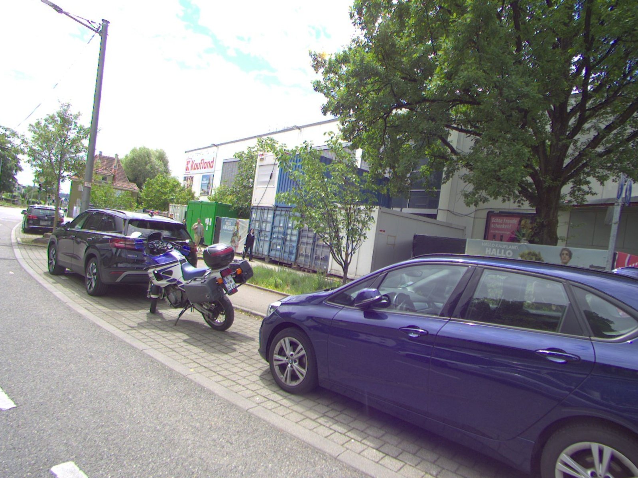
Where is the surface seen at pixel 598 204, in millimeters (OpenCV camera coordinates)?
(13578, -1630, 18517)

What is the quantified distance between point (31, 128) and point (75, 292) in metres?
12.7

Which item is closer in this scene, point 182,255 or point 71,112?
point 182,255

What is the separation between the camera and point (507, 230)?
898 inches

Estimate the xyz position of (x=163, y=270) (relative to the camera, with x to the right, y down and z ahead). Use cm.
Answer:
(-238, 47, 616)

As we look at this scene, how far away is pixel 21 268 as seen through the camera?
1019cm

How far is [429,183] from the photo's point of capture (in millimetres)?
22488

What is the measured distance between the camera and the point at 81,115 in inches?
723

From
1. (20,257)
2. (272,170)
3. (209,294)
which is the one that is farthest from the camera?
(272,170)

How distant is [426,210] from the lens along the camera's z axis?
23979 mm

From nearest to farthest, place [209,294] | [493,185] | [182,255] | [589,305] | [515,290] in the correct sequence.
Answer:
[589,305]
[515,290]
[209,294]
[182,255]
[493,185]

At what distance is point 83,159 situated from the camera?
57.2ft

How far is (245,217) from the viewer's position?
89.2 ft

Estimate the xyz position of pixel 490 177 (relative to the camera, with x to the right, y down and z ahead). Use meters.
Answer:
(3.82, -1.32, 8.62)

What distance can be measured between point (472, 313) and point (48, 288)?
817 centimetres

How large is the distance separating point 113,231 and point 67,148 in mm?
13675

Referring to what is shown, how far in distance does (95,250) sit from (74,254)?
4.62ft

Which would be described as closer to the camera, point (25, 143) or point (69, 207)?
point (25, 143)

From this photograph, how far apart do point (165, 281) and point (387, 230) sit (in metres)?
10.1

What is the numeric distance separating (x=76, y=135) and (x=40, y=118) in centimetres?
156

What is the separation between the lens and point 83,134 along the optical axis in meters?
18.2

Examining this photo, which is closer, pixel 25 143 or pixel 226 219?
pixel 25 143

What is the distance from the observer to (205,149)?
52.5 meters
